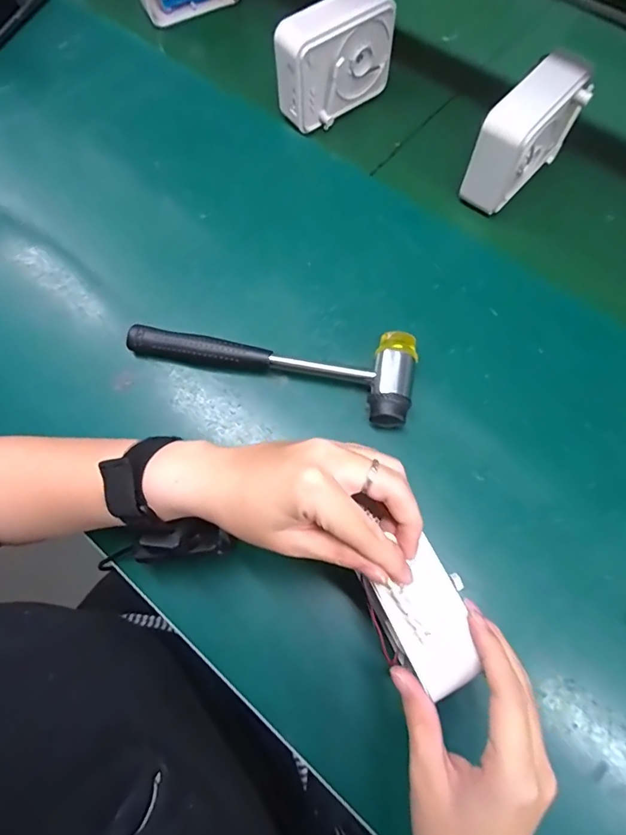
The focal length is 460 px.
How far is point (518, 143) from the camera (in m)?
0.425
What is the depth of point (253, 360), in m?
0.392
